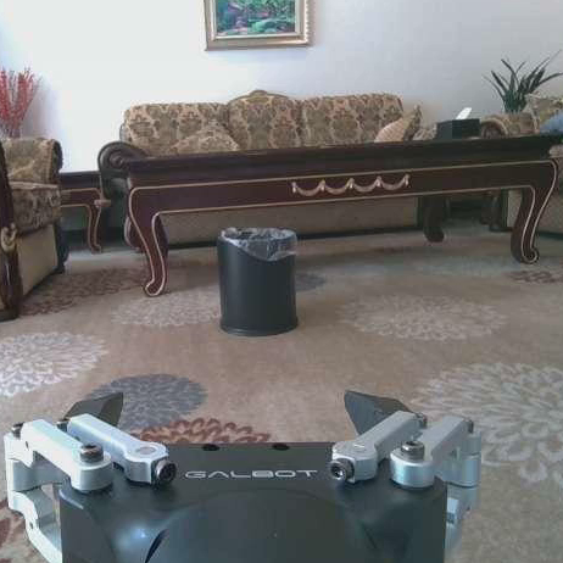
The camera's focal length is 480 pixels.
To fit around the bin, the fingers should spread 0.7 ft.
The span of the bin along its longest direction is 1.0 ft.
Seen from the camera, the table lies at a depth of 5.9 ft.
